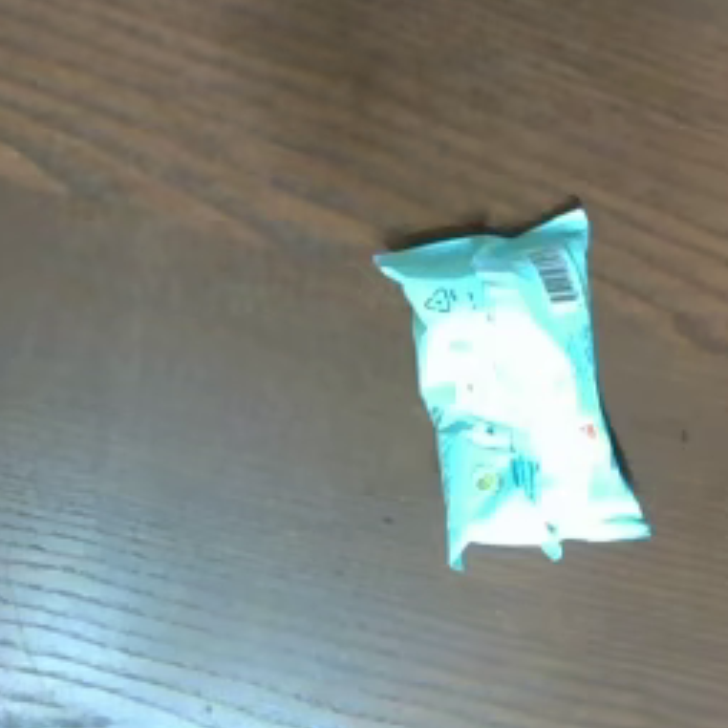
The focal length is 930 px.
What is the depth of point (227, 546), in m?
0.346
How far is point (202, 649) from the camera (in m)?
0.343
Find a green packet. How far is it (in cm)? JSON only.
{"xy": [497, 290], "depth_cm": 33.4}
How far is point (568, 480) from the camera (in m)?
0.332
